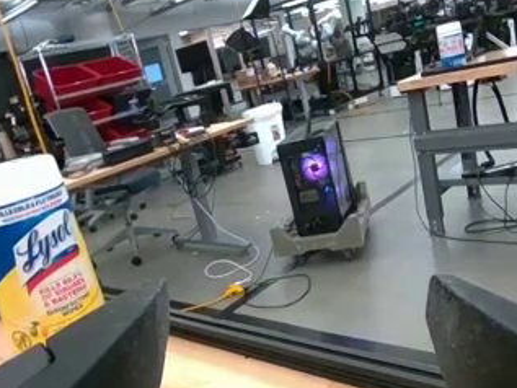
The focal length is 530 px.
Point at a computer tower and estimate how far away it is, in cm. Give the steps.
Position in the image: (313, 162)
Edges: (307, 135), (330, 232)
Apparent size = sqrt((330 - 307)**2 + (232 - 135)**2) = 100 px
True size ~ 48.7 cm
Depth = focal length * true size / apparent size = 530 * 48.7 / 100 = 258.1 cm
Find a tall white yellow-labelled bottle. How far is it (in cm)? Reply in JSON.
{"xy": [8, 196], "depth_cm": 50.4}
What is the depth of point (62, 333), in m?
0.078
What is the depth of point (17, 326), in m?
0.532
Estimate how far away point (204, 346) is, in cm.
51.7
